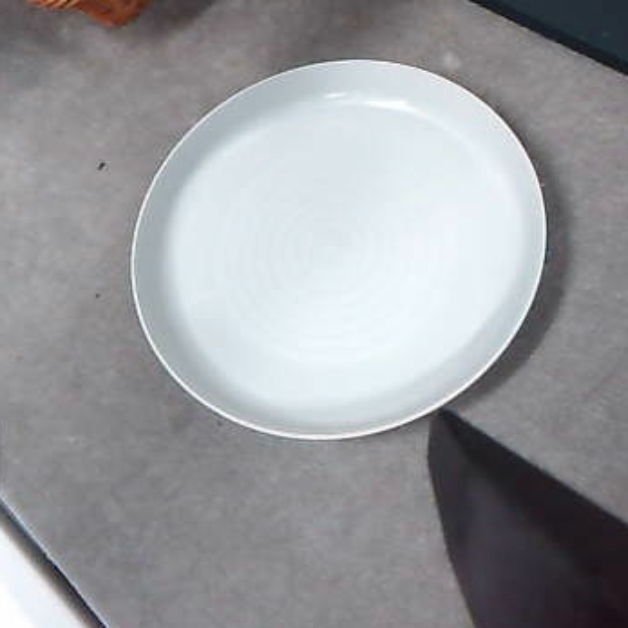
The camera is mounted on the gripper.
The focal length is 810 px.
<question>is the gripper right of the grey plate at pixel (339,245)</question>
<answer>no</answer>
<question>how far forward must the claw go to be level with the grey plate
I need it in inches.</question>
<answer>About 9.7 inches, forward only.</answer>
